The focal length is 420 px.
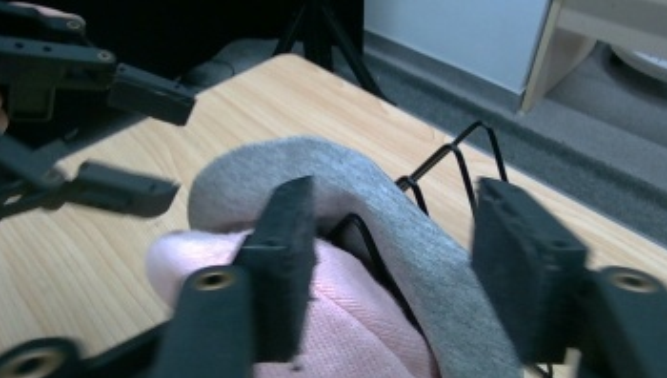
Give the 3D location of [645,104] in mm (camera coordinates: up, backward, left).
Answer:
(301, -1388, -1106)

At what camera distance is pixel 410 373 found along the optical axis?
0.148 m

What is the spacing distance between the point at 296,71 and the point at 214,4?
1.031 m

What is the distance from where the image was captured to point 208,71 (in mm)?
1670

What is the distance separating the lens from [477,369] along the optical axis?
14.4 centimetres

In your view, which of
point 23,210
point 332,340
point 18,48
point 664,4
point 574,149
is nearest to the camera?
point 332,340

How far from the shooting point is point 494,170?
427 mm

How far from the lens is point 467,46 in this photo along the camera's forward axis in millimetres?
1427

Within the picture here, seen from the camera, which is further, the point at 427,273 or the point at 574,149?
the point at 574,149

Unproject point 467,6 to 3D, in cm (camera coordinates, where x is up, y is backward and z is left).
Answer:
(60.5, -133.5, -44.7)

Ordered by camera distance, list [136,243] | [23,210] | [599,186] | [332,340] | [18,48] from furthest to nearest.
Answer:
1. [599,186]
2. [136,243]
3. [18,48]
4. [23,210]
5. [332,340]

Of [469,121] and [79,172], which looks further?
[469,121]

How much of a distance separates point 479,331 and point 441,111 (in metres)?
1.407

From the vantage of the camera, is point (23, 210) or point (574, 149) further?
point (574, 149)

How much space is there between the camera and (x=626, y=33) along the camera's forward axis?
3.505 ft

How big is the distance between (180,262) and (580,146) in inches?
56.11

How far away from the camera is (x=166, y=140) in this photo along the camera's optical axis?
500 mm

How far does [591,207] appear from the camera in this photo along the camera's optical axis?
1.107 m

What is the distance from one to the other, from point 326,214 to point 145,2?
1354 millimetres

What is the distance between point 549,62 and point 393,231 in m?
1.426

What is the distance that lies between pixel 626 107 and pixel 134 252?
1.607 meters

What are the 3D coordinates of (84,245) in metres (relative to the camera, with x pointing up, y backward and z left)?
(-0.052, -0.400, 0.231)

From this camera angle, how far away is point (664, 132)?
1.281 m
